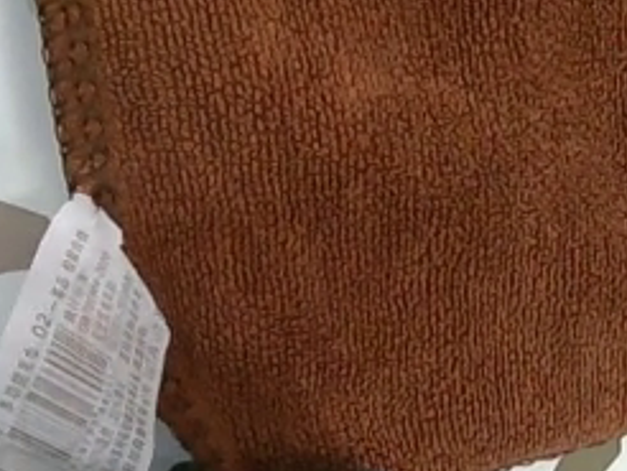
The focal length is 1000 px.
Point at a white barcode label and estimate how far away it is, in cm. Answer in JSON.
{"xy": [67, 380], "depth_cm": 13.0}
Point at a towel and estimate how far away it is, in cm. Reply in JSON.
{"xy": [572, 87], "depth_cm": 14.6}
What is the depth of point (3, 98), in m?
0.128
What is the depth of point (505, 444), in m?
0.161
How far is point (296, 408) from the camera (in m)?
0.148
